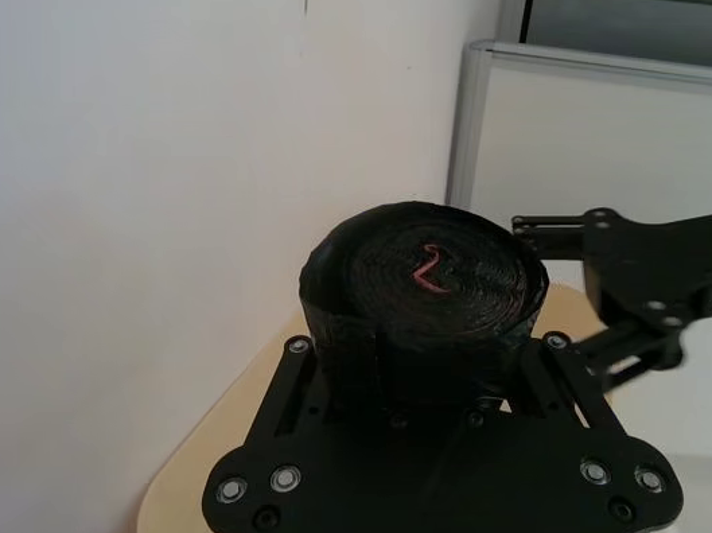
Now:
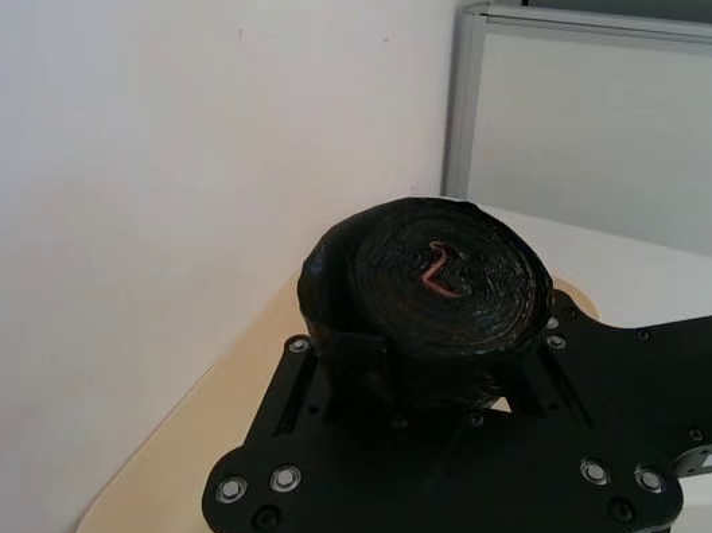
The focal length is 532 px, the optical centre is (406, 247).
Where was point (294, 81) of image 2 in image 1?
[337, 98]
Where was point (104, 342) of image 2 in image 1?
[179, 319]
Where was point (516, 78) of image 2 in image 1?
[517, 109]
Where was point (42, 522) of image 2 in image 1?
[117, 484]
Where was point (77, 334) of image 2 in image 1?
[161, 308]
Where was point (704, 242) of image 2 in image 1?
hidden
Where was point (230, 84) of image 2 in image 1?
[291, 96]
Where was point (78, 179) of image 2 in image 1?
[178, 167]
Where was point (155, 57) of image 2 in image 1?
[241, 67]
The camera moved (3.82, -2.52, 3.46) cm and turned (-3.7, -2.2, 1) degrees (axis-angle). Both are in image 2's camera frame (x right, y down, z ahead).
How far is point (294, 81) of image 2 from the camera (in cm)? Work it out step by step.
In image 1: (337, 98)
Lens distortion: small
Without the rotation = (337, 98) rotated by (3.7, 2.2, -1) degrees = (354, 62)
Parallax in x = 354 - 294 = 60 px
Pixels from centre = 354 - 406 = -52 px
Depth = (focal length * move right - pixels from centre * move ahead) / parallax = (532 * 3.82 - (-52) * 3.46) / 60 = (2032.24 - (-179.92)) / 60 = 2212.16 / 60 = 36.9 cm
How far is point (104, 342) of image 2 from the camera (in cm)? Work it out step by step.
In image 1: (179, 319)
Lens distortion: small
Without the rotation = (179, 319) rotated by (3.7, 2.2, -1) degrees = (205, 287)
Parallax in x = 205 - 104 = 101 px
Pixels from centre = 205 - 406 = -201 px
Depth = (focal length * move right - pixels from centre * move ahead) / parallax = (532 * 3.82 - (-201) * 3.46) / 101 = (2032.24 - (-695.46)) / 101 = 2727.7 / 101 = 27.0 cm
